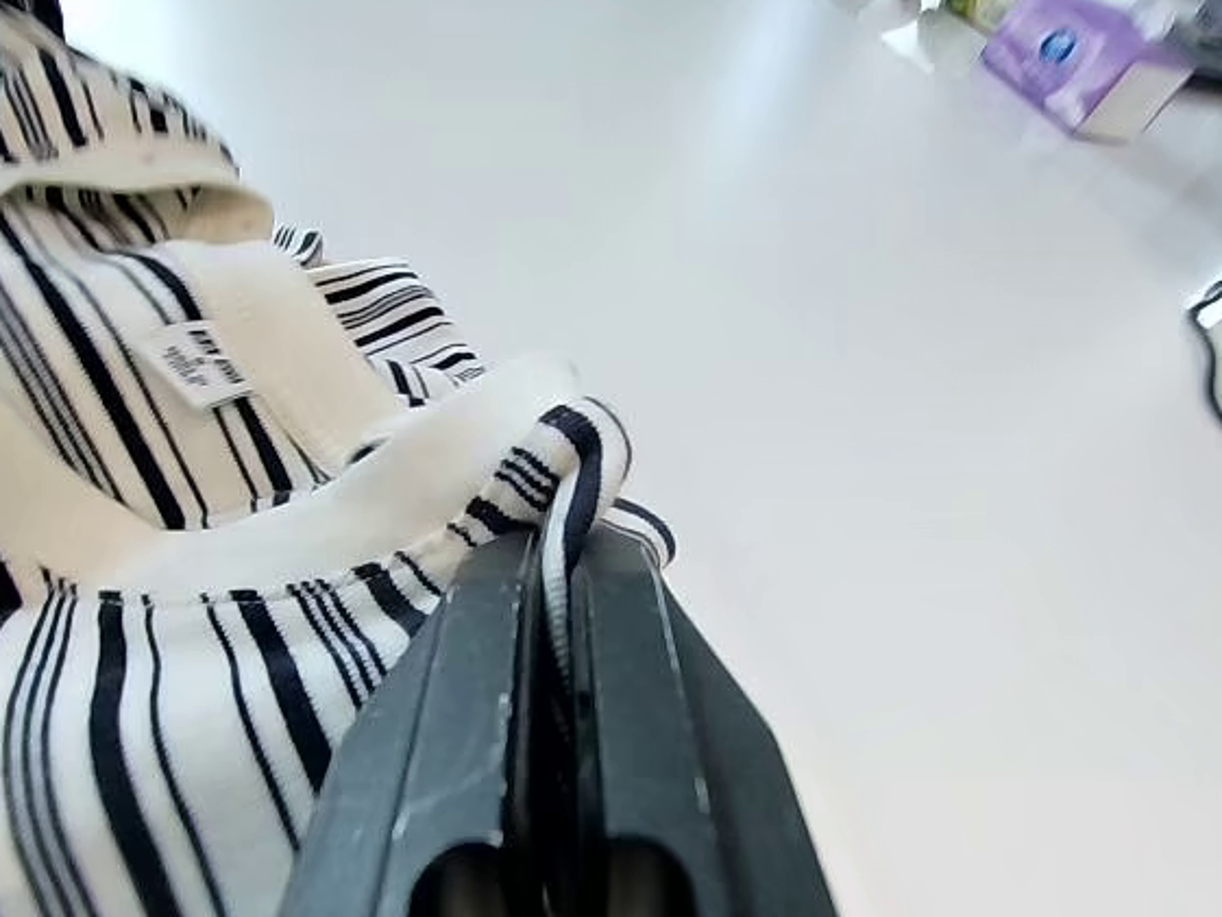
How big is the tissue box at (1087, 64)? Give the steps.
Physical span ≈ 15.3 cm
Opposite edges: (1013, 7), (1154, 117)
Apparent span = √((1154 - 1013)² + (117 - 7)²) = 179 px
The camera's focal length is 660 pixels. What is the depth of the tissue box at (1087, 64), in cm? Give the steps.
Distance from the camera = focal length × physical span / apparent span = 660 × 15.3 / 179 = 56.4 cm
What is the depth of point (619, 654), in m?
0.06
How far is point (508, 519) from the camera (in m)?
0.09
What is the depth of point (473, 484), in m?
0.10
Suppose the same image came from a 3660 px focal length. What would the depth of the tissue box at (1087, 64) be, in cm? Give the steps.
Distance from the camera = focal length × physical span / apparent span = 3660 × 15.3 / 179 = 312.8 cm
